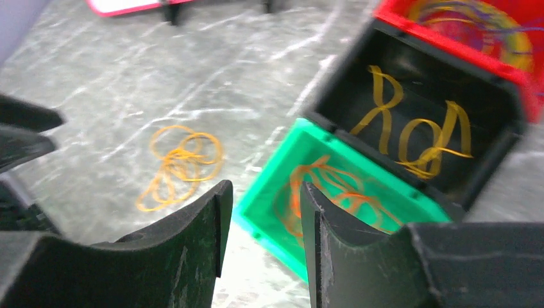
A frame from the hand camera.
Question: What would you say the width of the black bin @ x=437, y=79 is in centimeters? Tell me briefly.
Answer: Close to 11.8 centimetres.

Question: Measure the black bin @ x=437, y=79 for me, longest side. Report lengths in centimeters. Tell me briefly.
Answer: Estimated 17.4 centimetres.

